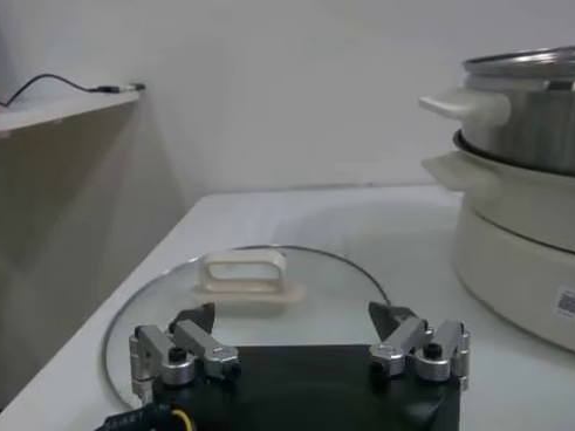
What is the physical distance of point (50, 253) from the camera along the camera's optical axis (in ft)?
2.841

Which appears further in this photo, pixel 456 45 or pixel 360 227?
pixel 456 45

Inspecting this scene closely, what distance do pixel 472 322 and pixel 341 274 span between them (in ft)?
0.471

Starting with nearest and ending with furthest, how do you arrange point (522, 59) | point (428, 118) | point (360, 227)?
point (522, 59) < point (360, 227) < point (428, 118)

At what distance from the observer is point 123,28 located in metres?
0.674

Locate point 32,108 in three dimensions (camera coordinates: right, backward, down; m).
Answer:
(-0.349, -0.509, -0.146)

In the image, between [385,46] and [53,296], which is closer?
[385,46]

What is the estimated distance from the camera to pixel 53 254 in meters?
0.867

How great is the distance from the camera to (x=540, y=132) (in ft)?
0.899

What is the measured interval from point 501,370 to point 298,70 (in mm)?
540

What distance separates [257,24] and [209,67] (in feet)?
0.367

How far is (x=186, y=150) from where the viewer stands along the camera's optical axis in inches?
29.30

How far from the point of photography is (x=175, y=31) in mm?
666

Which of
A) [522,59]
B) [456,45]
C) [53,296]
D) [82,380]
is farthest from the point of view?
[53,296]

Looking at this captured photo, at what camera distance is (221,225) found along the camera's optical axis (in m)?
0.619

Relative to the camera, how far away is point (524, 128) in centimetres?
28.3

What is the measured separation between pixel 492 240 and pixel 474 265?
40 millimetres

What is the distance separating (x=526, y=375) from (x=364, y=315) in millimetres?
137

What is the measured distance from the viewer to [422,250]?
49.5cm

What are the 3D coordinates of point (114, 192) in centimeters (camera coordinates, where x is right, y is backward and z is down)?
(-36.4, -79.2, -4.8)

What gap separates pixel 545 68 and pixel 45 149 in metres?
0.845

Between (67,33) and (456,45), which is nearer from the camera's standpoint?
(456,45)

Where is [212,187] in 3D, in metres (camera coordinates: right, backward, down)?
(-0.151, -0.767, -0.055)
